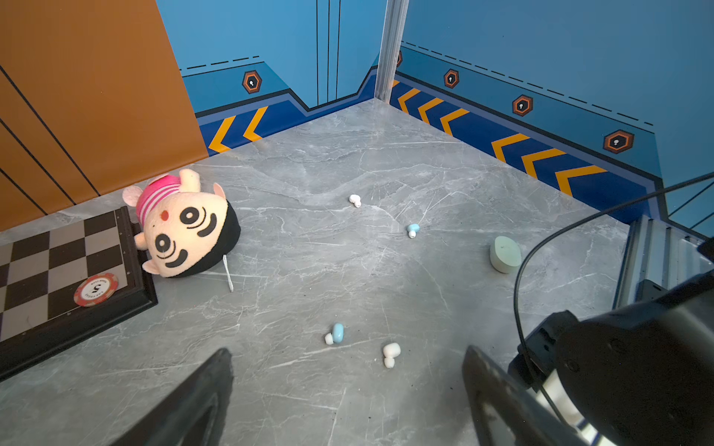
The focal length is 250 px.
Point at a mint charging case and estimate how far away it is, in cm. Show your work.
Pixel: (504, 254)
Edges: (505, 236), (505, 273)
Size in the image = 273 - 236 = 37 px
Real size ~ 6.0 cm
Depth = focal length * real size / size in the image = 250 * 6.0 / 37 = 40.5 cm
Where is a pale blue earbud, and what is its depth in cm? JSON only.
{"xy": [413, 229], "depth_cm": 43.7}
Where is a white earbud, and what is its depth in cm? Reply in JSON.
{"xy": [354, 200], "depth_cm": 47.8}
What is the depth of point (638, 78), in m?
0.468
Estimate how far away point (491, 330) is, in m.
0.343
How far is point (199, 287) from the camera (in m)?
0.348
